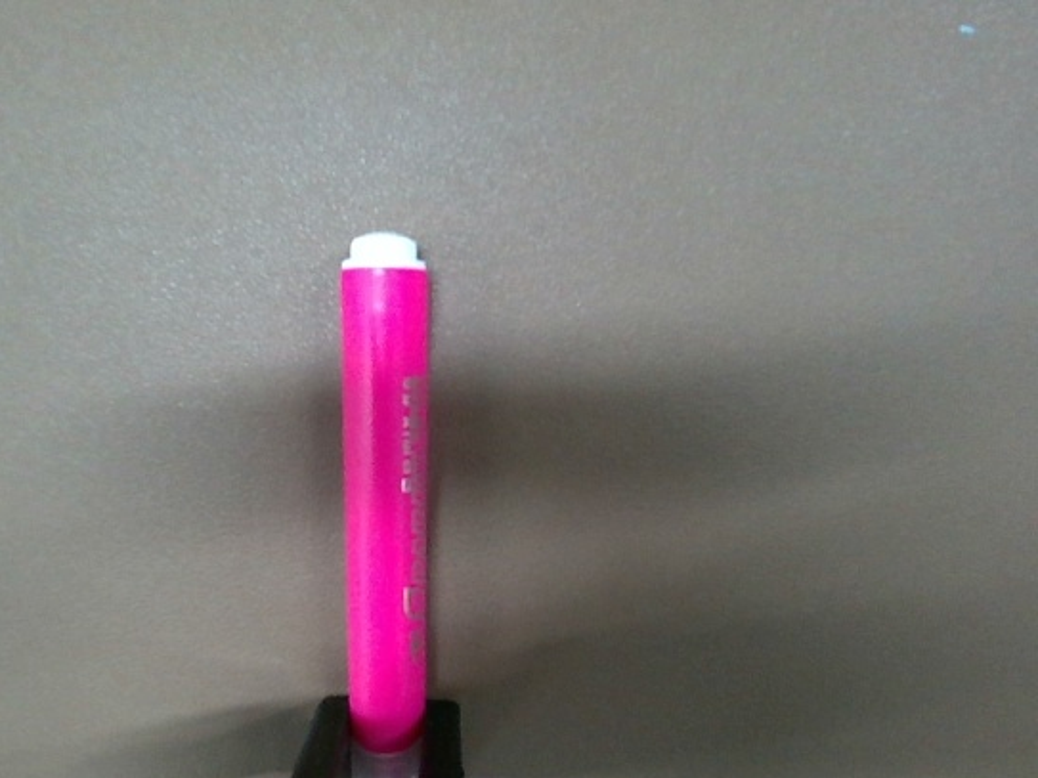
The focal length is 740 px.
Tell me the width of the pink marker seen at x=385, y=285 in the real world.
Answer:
I'd estimate 1.4 cm.
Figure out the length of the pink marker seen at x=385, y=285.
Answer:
That's around 9.6 cm.
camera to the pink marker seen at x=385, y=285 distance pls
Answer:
Around 12.4 cm.
